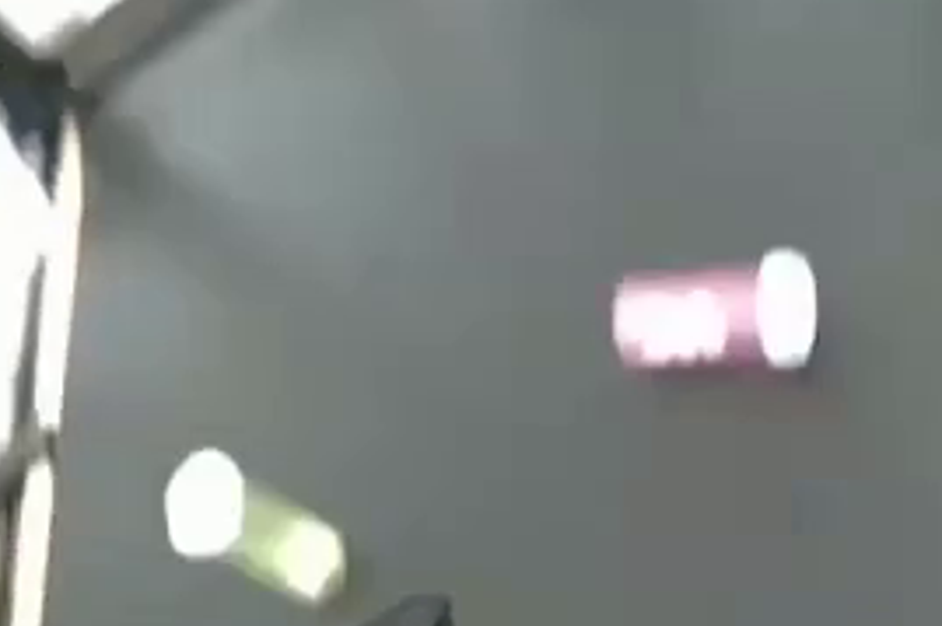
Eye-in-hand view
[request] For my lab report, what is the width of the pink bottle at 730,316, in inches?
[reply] 1.2 in
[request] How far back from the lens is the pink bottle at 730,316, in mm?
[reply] 353 mm
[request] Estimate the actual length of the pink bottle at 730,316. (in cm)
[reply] 6.7 cm
